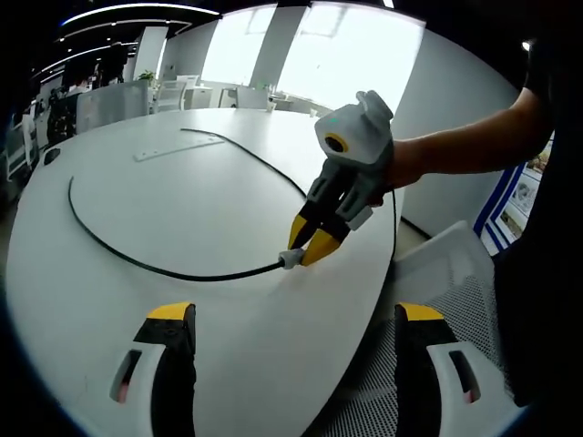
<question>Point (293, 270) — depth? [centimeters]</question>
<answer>26.1 cm</answer>
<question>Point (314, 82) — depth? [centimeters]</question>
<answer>237.9 cm</answer>
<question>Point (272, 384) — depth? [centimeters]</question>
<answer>13.6 cm</answer>
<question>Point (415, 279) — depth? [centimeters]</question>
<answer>27.4 cm</answer>
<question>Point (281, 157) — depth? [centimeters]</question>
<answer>58.4 cm</answer>
